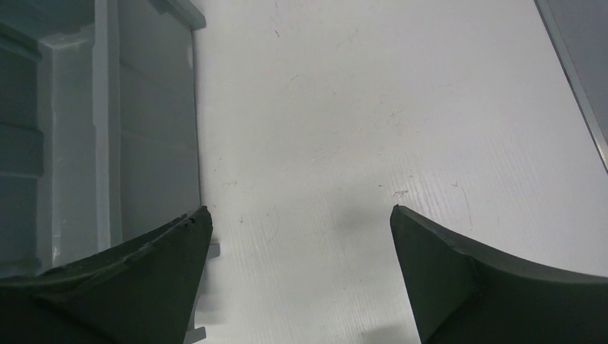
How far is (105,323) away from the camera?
71 millimetres

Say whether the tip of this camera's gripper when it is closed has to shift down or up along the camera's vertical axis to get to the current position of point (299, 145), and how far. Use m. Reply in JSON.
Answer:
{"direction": "up", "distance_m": 0.054}

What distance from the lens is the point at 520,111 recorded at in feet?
1.107

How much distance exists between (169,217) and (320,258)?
17.8 centimetres

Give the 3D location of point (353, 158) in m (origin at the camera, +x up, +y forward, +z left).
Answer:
(0.019, 0.373, -0.058)

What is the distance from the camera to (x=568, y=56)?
332 millimetres

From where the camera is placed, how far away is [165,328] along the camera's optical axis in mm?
101

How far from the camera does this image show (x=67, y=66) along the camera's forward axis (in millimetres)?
485

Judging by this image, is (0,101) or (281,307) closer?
(281,307)

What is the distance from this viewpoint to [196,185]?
0.393m

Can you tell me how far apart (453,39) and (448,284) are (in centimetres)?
35.5

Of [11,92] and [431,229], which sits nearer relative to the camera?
[431,229]

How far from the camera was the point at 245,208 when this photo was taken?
398 millimetres

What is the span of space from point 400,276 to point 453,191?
112mm

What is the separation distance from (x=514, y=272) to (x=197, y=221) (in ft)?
0.366

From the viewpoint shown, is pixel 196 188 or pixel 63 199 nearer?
pixel 196 188

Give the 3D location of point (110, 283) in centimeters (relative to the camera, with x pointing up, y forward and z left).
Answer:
(-2.6, 7.3, 4.6)

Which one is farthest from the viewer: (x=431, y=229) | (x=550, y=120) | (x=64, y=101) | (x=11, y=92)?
(x=64, y=101)

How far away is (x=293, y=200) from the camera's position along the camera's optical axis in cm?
38.5

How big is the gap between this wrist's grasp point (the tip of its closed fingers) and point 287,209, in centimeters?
23.9

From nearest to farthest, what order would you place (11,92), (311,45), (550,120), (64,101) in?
(550,120) < (311,45) < (11,92) < (64,101)

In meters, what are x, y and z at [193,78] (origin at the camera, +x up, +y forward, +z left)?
(0.130, 0.416, 0.150)

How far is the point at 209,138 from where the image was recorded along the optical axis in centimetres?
41.9

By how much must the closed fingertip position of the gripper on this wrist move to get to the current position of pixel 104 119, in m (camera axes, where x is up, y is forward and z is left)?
(0.064, 0.105, 0.164)

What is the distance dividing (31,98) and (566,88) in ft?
2.310

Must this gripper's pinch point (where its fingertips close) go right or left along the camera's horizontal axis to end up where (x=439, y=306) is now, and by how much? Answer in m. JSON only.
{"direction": "right", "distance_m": 0.045}

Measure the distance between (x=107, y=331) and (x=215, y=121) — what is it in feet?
1.220
